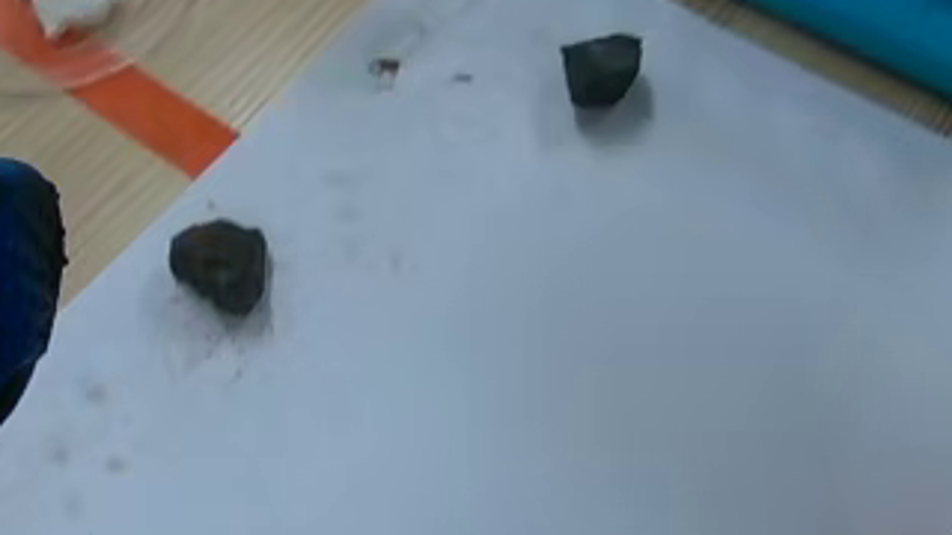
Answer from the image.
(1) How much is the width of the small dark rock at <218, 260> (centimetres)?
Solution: Best guess: 2.4 cm.
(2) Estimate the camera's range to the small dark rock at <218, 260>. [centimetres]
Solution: Its depth is about 29.8 cm.
